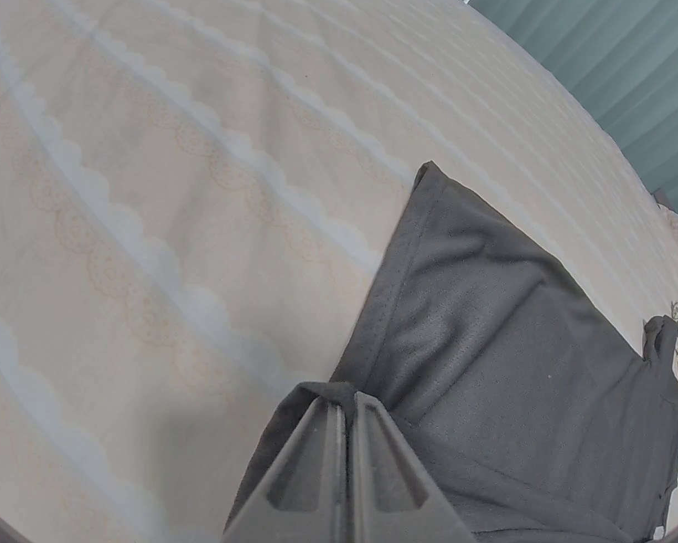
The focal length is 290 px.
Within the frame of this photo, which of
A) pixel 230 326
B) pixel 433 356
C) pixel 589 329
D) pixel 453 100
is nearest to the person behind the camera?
pixel 230 326

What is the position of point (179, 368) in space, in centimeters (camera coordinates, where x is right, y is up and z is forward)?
(-6.4, -4.0, 10.5)

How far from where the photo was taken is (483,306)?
167mm

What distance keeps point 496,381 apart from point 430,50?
0.421 meters

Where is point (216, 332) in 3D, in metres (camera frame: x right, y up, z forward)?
(-0.052, -0.026, 0.116)

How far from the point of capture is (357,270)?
0.502 feet

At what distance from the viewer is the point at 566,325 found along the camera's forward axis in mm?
200

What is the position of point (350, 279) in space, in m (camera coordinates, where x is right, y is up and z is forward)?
(0.006, -0.004, 0.150)

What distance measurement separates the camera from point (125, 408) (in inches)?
3.57

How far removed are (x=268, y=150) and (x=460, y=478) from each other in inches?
8.10

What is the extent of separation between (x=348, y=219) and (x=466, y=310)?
0.290ft

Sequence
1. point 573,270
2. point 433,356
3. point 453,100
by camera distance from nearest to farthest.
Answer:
1. point 433,356
2. point 573,270
3. point 453,100

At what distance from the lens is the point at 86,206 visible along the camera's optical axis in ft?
0.356

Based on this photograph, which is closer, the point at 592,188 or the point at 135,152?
the point at 135,152

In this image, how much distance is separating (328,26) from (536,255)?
0.316 m

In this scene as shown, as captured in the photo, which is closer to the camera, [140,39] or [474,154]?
[140,39]

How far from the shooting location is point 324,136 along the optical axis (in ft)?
0.596

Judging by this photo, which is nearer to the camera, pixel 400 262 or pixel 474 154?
pixel 400 262

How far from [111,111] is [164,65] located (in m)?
0.059

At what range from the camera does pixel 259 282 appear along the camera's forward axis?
131 millimetres

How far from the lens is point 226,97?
0.163 meters

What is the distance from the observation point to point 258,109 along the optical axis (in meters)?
0.169

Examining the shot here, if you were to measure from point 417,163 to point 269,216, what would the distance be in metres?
0.127
